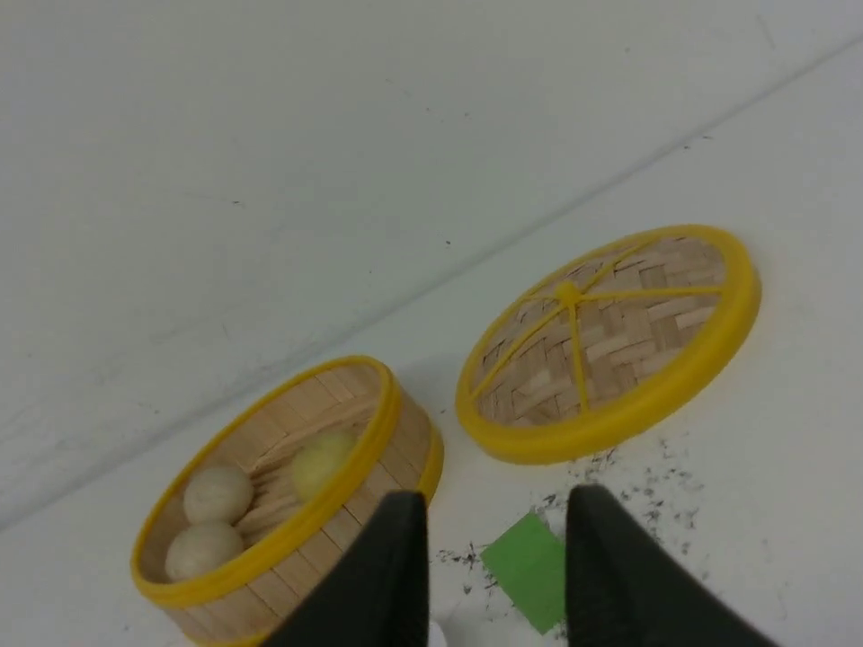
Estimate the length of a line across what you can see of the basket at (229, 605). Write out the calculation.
Actual size ≈ 20.3 cm
Opposite edges: (157, 605), (407, 397)
Size in the image = √((407 − 157)² + (605 − 397)²) = 325 px
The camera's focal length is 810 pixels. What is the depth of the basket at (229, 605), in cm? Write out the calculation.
Distance from the camera = focal length × actual size / size in the image = 810 × 20.3 / 325 = 50.6 cm
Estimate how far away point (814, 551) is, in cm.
33.8
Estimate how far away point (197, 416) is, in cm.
92.2
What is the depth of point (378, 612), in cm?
8.2
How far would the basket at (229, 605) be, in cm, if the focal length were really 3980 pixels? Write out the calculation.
Distance from the camera = focal length × actual size / size in the image = 3980 × 20.3 / 325 = 248.6 cm
